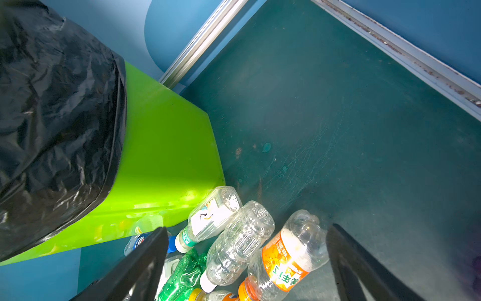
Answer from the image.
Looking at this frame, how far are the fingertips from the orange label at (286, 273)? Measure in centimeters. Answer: 17.2 centimeters
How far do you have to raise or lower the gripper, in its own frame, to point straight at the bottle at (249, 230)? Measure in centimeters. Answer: Down 14.1 centimeters
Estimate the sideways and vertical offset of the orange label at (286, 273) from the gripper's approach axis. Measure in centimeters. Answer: Right 6.0 centimeters / down 15.1 centimeters
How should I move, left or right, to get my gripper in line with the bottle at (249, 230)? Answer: Right
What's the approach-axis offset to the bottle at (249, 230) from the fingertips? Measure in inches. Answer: 4.2 inches
